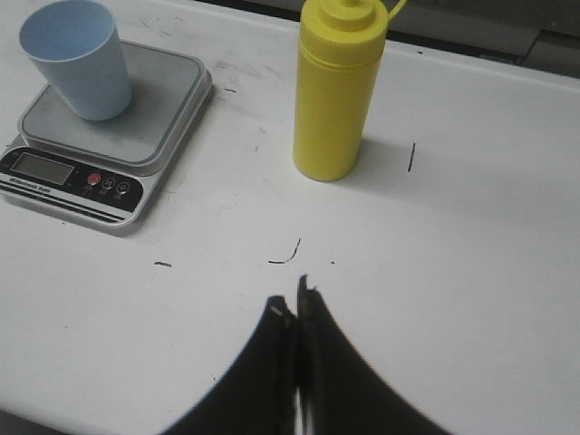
1. Next: the bottle near <335, 93> or the scale near <137, 146>, which is closer to the camera?
bottle
2. Determine whether the surface at <153, 67> or the cup near <77, 59> is closer to the camera.
cup near <77, 59>
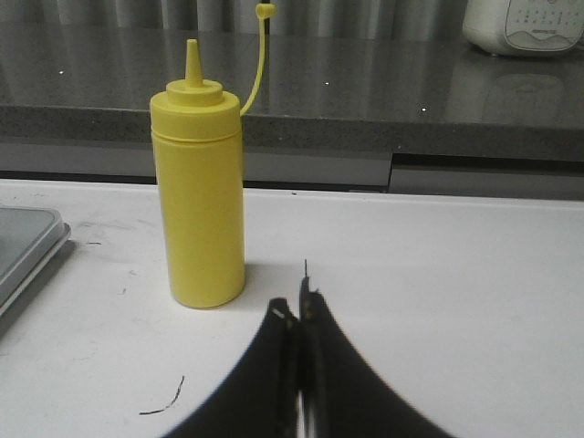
3. Next: the surface at <484, 286> or the surface at <76, 119>, which is closer to the camera?
surface at <484, 286>
4. Determine whether the seasoning bottle near <198, 182> or the surface at <308, 246> is closer to the camera.
seasoning bottle near <198, 182>
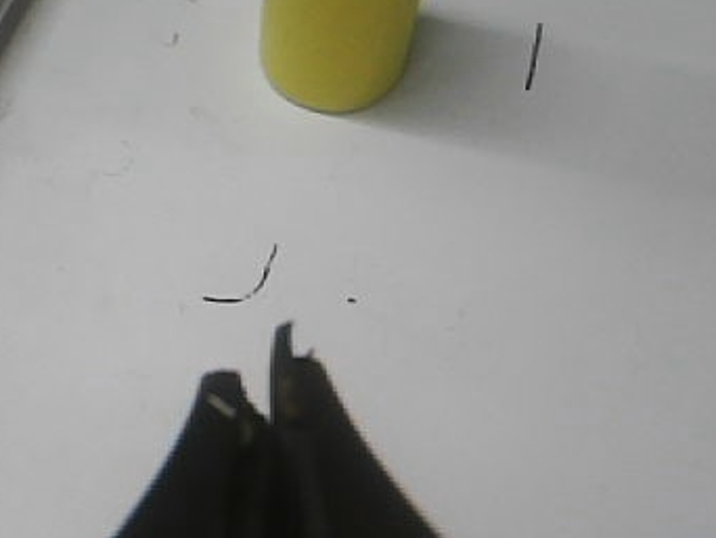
5. Next: the surface at <302, 518> or the surface at <103, 222>, which is closer to the camera?
surface at <302, 518>
6. Determine whether the surface at <576, 137> or the surface at <478, 534> is closer to the camera.
surface at <478, 534>
